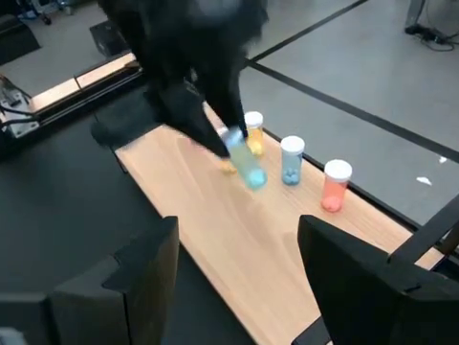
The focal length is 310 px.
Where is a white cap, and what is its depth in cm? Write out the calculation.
Pixel: (338, 171)
Endpoints: (328, 163), (350, 178)
Size in pixels = √((350 - 328)² + (178 - 163)²) = 27 px
Physical size ≈ 2.7 cm
Distance = focal length × physical size / size in pixels = 310 × 2.7 / 27 = 31.0 cm
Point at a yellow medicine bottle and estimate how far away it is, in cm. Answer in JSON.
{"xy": [254, 119], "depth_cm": 40.2}
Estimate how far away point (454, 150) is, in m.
1.507
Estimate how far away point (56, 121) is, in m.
0.645
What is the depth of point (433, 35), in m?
2.199
